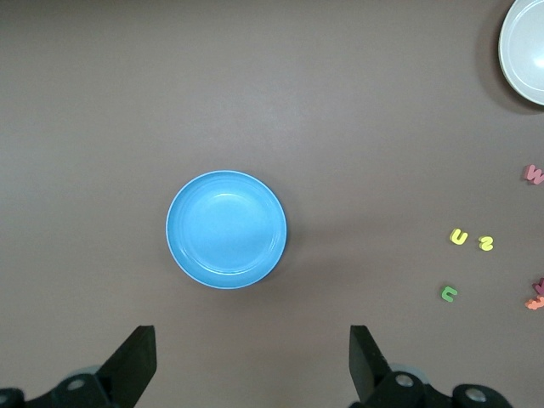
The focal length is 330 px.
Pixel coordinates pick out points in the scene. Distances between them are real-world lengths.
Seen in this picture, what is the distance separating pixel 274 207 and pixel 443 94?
0.330 m

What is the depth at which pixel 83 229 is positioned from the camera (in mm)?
561

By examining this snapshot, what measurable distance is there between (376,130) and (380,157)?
4.5 cm

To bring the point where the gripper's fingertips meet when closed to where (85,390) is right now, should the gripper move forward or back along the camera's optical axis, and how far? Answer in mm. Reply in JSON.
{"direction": "back", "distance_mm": 64}

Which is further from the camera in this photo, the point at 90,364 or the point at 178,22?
the point at 90,364

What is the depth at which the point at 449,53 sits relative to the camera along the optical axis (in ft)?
1.715

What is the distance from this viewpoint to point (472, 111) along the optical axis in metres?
0.534

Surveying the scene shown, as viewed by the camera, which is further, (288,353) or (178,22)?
(288,353)

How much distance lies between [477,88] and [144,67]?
539mm

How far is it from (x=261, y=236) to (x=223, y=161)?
0.463ft

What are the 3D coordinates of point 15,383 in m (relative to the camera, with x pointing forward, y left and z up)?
(0.598, 0.472, -0.320)

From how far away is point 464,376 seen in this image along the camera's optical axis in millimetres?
594

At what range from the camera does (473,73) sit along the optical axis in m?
0.527

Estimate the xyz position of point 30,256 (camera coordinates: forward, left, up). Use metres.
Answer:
(0.568, 0.425, -0.084)

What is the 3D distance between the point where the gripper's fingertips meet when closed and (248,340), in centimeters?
45.8

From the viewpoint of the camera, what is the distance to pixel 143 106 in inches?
21.06

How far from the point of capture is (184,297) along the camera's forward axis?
57.7 cm

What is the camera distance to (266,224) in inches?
21.80

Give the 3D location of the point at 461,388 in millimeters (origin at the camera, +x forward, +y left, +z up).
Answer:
(99, -57, -55)

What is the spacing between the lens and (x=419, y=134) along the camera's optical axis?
0.539 meters

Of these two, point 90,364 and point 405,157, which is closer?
point 405,157

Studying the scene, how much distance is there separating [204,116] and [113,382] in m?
0.476

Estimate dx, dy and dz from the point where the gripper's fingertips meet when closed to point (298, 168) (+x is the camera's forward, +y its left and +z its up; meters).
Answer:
(0.383, -0.050, 0.127)

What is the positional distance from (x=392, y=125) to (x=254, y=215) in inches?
10.66

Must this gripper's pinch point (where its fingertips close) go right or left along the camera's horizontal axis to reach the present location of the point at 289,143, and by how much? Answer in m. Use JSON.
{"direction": "right", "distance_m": 0.035}
